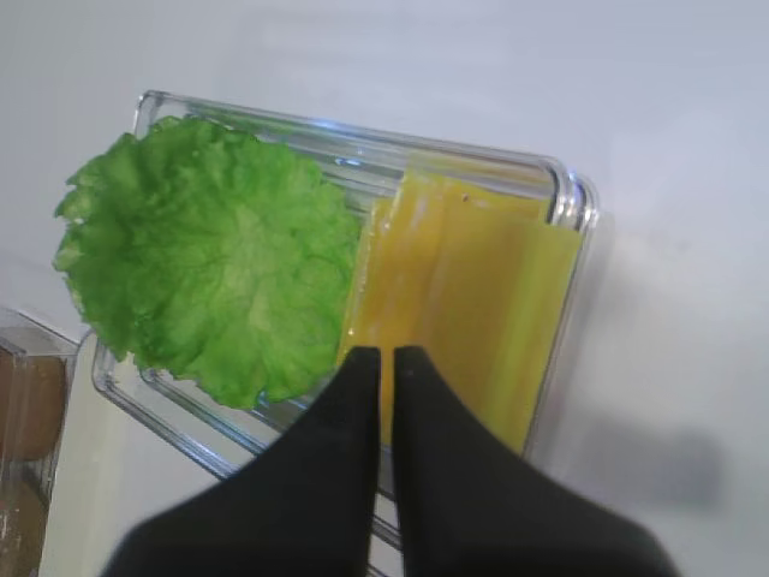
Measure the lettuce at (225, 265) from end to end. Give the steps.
Real size: about 12.2 cm
Edges: (57, 211), (344, 303)
Apparent size = sqrt((344 - 57)^2 + (303 - 211)^2) = 301 px
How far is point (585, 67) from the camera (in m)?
0.22
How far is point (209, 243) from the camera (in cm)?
26.9
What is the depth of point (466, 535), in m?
0.05
